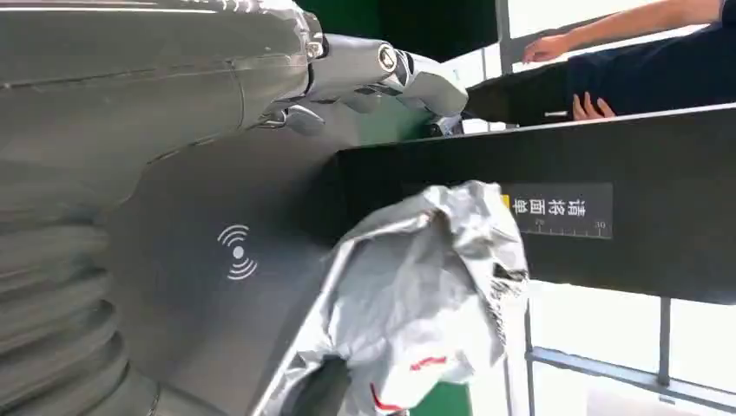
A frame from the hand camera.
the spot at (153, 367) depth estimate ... 8.6 in
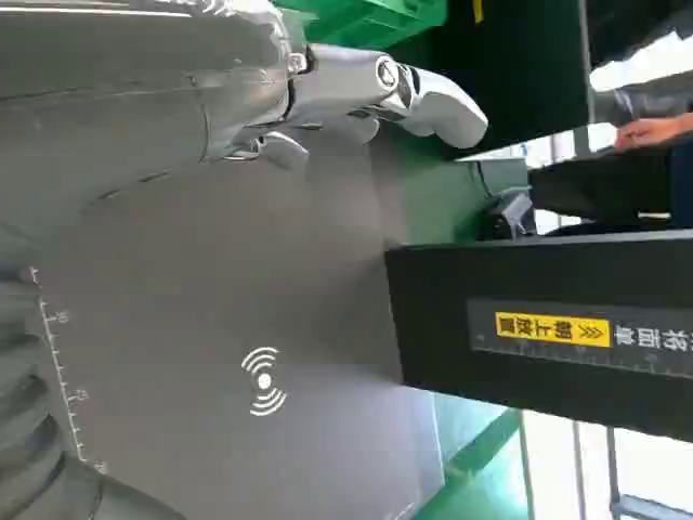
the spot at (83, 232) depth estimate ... 8.3 in
